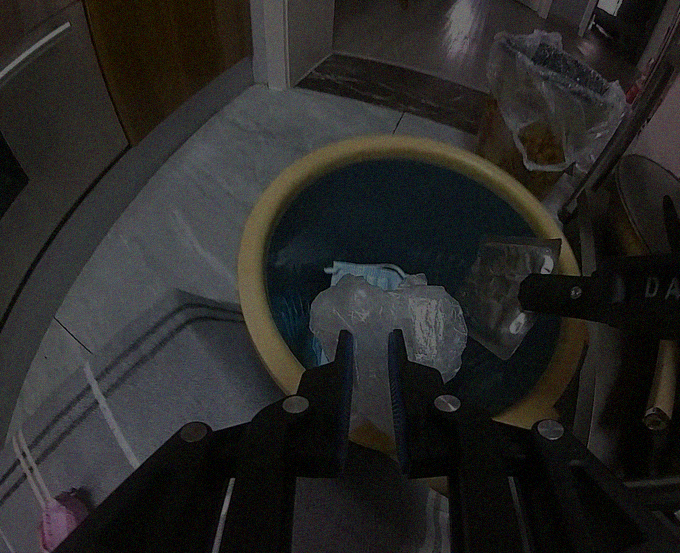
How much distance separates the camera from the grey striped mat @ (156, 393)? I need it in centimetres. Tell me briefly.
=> Maybe 19.8 centimetres.
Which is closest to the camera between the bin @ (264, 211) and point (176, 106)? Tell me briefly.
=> Looks like the bin @ (264, 211).
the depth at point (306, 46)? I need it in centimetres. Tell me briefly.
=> 76.2 centimetres from the camera.
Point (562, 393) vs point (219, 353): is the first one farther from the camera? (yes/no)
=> no
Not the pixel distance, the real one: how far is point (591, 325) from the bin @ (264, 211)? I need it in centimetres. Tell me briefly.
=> Straight line: 45.1 centimetres.
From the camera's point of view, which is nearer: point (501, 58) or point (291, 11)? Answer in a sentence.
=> I'd say point (501, 58).
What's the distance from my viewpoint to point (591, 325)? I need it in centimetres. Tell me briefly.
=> 37.1 centimetres or so.
